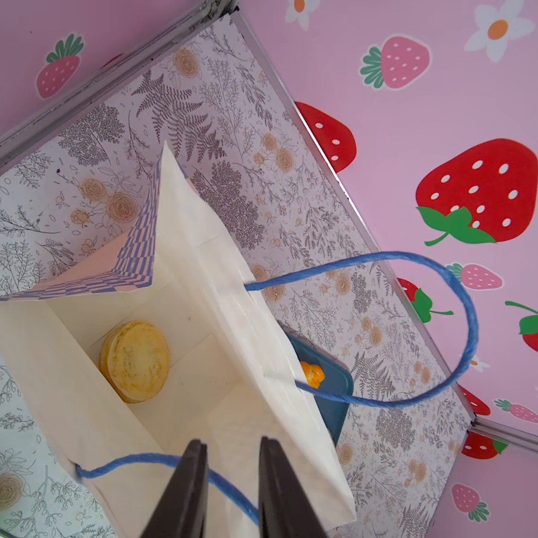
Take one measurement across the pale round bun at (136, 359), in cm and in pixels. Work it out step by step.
Actual size ~ 9.1 cm
Edge pixels: (114, 329), (159, 390)
Apparent size = sqrt((159 - 114)**2 + (390 - 329)**2) = 76 px
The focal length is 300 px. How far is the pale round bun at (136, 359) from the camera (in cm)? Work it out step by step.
Depth = focal length * actual size / apparent size = 300 * 9.1 / 76 = 35.9 cm
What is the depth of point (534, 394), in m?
0.658
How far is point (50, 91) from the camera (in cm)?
38.6
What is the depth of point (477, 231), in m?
0.506
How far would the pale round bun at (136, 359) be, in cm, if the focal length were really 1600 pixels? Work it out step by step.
Depth = focal length * actual size / apparent size = 1600 * 9.1 / 76 = 191.6 cm
